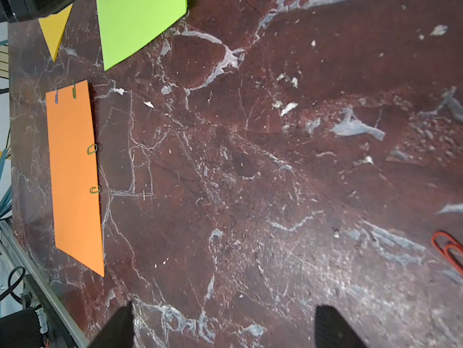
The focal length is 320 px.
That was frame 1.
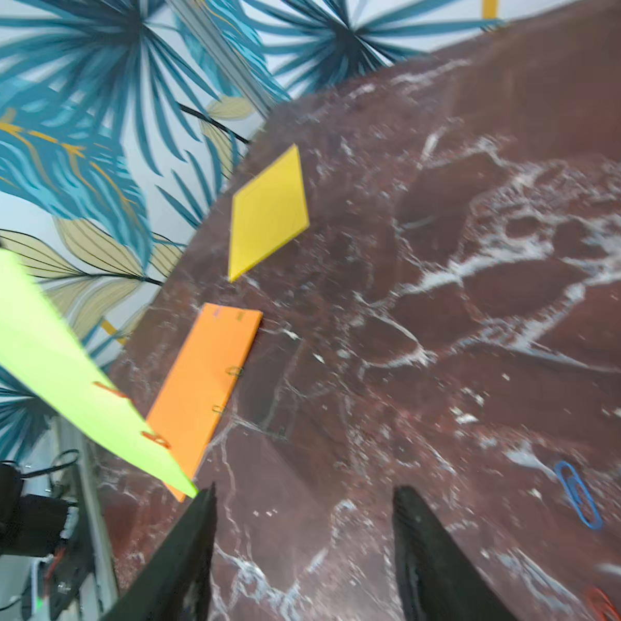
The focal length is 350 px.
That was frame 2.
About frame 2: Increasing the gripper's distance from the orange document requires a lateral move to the right.
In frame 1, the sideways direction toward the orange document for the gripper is left.
